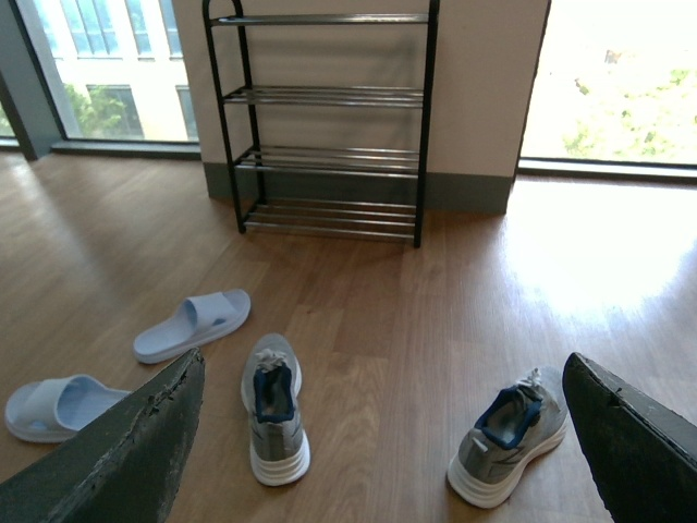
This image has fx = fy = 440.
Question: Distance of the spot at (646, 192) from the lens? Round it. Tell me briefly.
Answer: The camera is separated from the spot at (646, 192) by 144 centimeters.

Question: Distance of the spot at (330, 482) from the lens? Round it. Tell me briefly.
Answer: The camera is separated from the spot at (330, 482) by 62 centimeters.

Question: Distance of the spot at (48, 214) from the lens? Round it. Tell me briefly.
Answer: The camera is separated from the spot at (48, 214) by 131 centimeters.

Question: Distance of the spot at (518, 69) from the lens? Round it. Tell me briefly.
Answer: The camera is separated from the spot at (518, 69) by 103 centimeters.

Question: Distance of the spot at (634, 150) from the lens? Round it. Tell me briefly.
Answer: The camera is separated from the spot at (634, 150) by 155 centimeters.

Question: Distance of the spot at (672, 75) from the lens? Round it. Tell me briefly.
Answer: The camera is separated from the spot at (672, 75) by 141 centimeters.

